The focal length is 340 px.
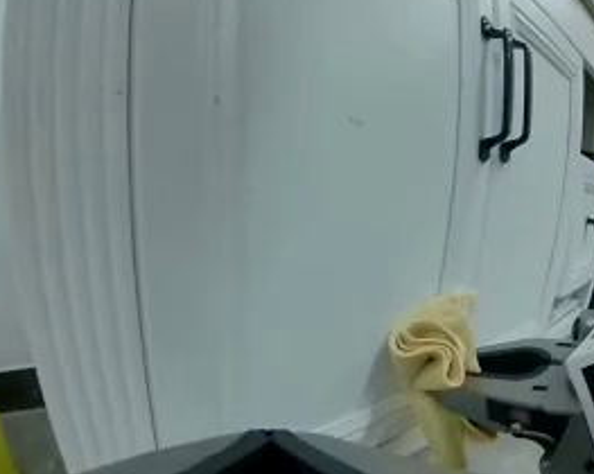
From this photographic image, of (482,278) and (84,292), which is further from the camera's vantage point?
(482,278)

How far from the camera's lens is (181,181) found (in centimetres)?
14.6

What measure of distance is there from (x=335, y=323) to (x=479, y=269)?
179 millimetres

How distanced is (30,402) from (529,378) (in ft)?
2.60

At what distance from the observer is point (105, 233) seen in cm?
13.0

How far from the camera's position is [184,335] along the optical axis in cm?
16.0

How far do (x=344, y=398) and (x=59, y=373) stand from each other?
0.656 ft

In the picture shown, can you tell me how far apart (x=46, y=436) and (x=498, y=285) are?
756 millimetres

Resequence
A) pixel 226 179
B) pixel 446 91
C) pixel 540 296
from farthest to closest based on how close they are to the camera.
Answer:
pixel 540 296 → pixel 446 91 → pixel 226 179

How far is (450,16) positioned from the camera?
23.2 cm

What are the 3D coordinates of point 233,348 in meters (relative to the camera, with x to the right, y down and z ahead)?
(-0.035, 0.062, 0.180)

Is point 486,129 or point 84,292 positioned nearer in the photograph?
point 84,292

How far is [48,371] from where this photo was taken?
0.12 m

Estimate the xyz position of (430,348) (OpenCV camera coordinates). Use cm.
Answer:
(10.3, 8.4, 24.6)

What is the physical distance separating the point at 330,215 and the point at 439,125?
120mm

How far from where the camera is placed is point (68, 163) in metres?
0.12

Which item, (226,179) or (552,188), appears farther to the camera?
(552,188)

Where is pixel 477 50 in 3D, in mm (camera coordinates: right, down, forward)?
(153, -156, 255)

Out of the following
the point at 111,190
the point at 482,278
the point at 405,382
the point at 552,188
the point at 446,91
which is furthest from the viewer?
the point at 552,188

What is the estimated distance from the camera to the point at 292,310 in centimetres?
20.0

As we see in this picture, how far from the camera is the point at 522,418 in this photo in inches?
7.58

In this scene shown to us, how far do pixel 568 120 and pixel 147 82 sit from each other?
51.8cm

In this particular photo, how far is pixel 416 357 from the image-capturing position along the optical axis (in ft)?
0.81
